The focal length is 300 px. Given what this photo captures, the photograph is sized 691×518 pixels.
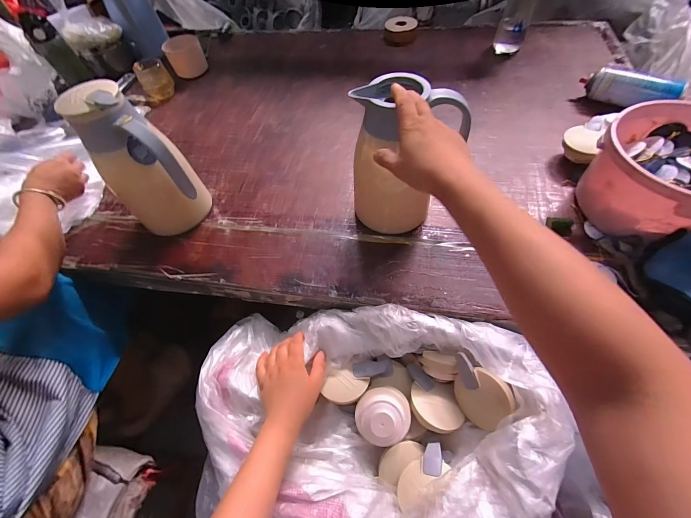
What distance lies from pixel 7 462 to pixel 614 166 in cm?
100.3

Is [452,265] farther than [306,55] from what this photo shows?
No

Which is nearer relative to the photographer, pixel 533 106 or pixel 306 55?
pixel 533 106

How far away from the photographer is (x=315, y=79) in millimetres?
841

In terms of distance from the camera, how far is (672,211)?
42.2 centimetres

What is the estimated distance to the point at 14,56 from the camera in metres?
0.855

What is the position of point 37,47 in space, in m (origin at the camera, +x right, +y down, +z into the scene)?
(-0.769, -0.529, 0.755)

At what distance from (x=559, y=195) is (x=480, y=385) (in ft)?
1.305

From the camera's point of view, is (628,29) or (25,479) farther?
(628,29)

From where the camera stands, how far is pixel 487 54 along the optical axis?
87.1cm

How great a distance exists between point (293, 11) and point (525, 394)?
1.689m

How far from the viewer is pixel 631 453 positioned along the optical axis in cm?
17.9

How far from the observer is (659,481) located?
0.165 m

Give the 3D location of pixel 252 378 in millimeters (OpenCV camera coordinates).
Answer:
(-146, 188, 474)

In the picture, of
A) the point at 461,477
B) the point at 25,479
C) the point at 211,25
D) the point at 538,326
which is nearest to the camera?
the point at 538,326

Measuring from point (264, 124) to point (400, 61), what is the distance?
437 millimetres

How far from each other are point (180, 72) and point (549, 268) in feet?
3.672

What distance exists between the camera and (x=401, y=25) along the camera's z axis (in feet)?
3.074

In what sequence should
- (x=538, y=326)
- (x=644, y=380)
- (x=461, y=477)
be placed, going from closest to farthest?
(x=644, y=380) < (x=538, y=326) < (x=461, y=477)

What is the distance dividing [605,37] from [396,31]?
583 millimetres

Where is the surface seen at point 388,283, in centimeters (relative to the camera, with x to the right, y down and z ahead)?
(7.2, 4.2, 51.2)

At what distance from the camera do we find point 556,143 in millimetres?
645

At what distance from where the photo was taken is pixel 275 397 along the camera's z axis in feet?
1.416
